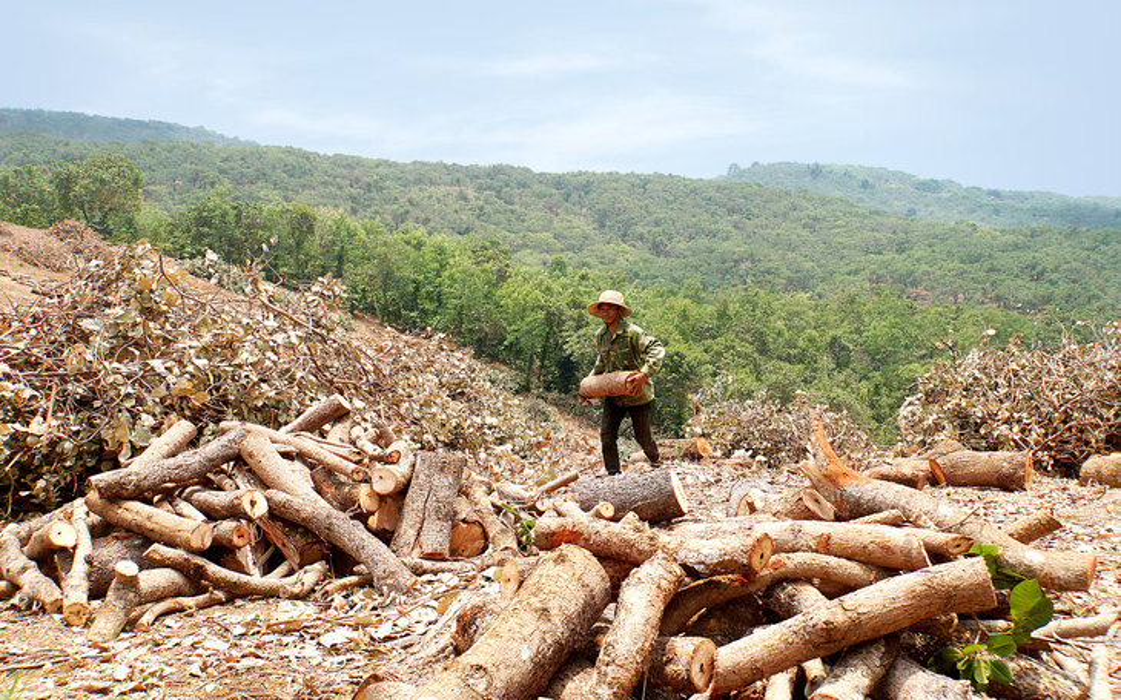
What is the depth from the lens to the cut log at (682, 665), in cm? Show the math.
Opposite edges: (649, 666), (714, 665)
Real size across the view ~ 25.9 cm
Size in the image = sqrt((714 - 649)**2 + (666 - 665)**2) = 65 px
Focal length ~ 650 px
Depth = focal length * real size / size in the image = 650 * 25.9 / 65 = 259.0 cm
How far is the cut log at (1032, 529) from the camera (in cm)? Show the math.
Opposite edges: (1011, 537), (1055, 517)
Real size across the view ~ 27.4 cm
Size in the image = sqrt((1055 - 1011)**2 + (537 - 517)**2) = 48 px
Depth = focal length * real size / size in the image = 650 * 27.4 / 48 = 371.0 cm
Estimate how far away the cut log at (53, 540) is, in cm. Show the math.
Opposite edges: (23, 549), (76, 533)
Real size across the view ~ 33.7 cm
Size in the image = sqrt((76 - 23)**2 + (549 - 533)**2) = 55 px
Depth = focal length * real size / size in the image = 650 * 33.7 / 55 = 398.3 cm
